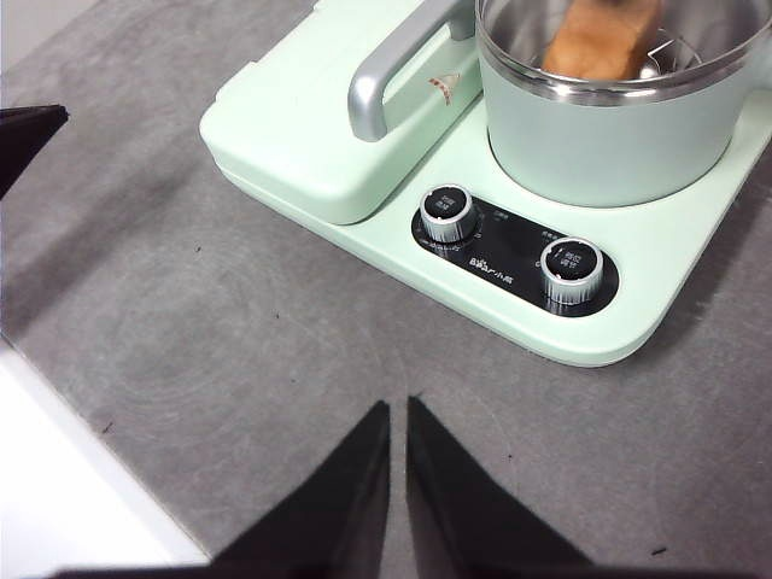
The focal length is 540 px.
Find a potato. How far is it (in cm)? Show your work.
Pixel: (598, 35)
Opposite edges: (551, 40), (649, 40)
Span in pixels = 649 - 551 = 98 px
True span ≈ 5.4 cm
Distance from the camera = focal length · true span / span in pixels = 540 · 5.4 / 98 = 29.8 cm
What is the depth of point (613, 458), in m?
0.310
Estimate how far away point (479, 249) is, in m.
0.337
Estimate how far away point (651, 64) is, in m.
0.340
